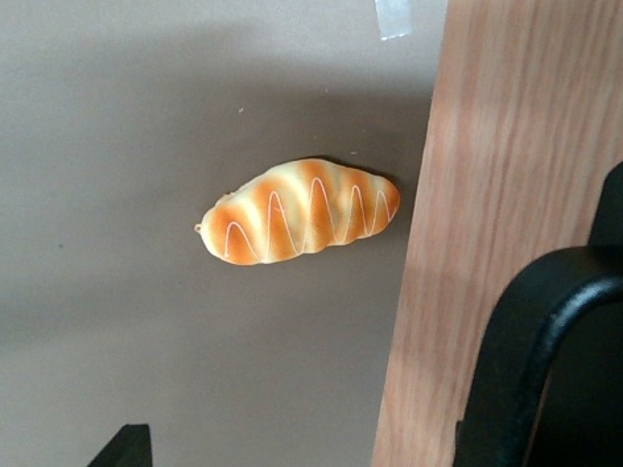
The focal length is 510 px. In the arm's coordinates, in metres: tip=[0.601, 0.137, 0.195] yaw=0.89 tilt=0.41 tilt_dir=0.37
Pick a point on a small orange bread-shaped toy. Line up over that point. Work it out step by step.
Small orange bread-shaped toy: at (310, 205)
Where the gripper would land: (216, 235)
Offset right in the image ≈ 0.057 m
Offset up in the image ≈ 0.015 m
Image right, in the arm's axes = (cos(yaw), sin(yaw)) = (cos(0.89), sin(0.89)) = (0.629, 0.777)
Image up, in the arm's axes = (-sin(yaw), cos(yaw)) = (-0.777, 0.629)
Move = offset right × image right + offset up × image up = 0.057 × (0.629, 0.777) + 0.015 × (-0.777, 0.629) = (0.024, 0.054) m
New position = tip + move = (0.601, 0.137) + (0.024, 0.054) = (0.625, 0.191) m
Distance to move = √(0.024² + 0.054²) = 0.059 m
Lined up before moving (within 0.02 m)? 0.059 ≥ 0.02, so no
